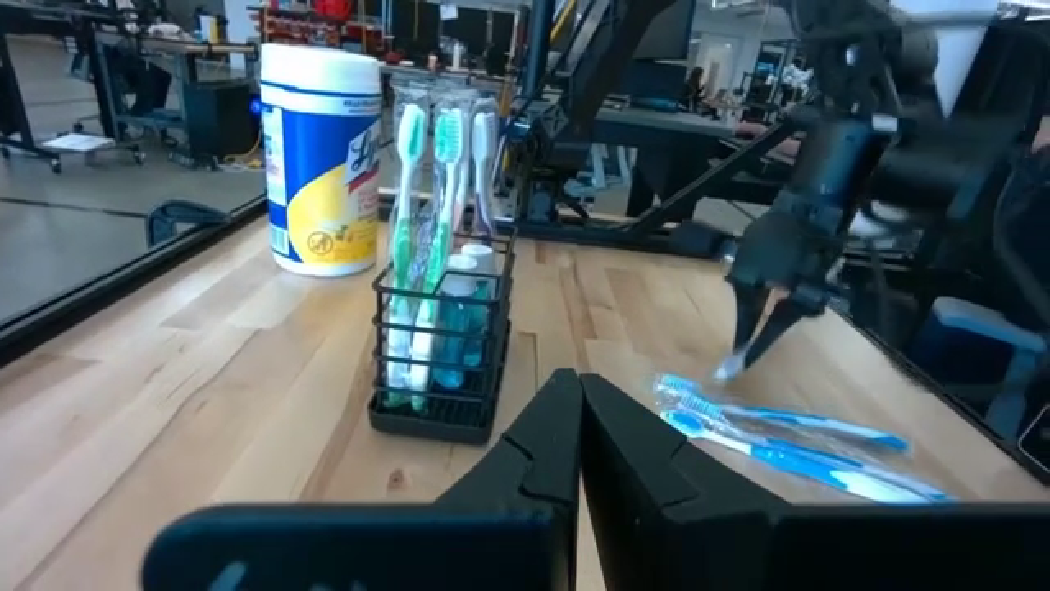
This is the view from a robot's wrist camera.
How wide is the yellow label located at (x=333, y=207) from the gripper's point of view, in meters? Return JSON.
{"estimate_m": 0.086}
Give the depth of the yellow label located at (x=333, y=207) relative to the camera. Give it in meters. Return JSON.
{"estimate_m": 0.523}
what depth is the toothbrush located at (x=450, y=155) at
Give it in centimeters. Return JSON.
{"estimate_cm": 31.0}
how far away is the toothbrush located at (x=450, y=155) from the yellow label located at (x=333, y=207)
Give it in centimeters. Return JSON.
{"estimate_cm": 25.9}
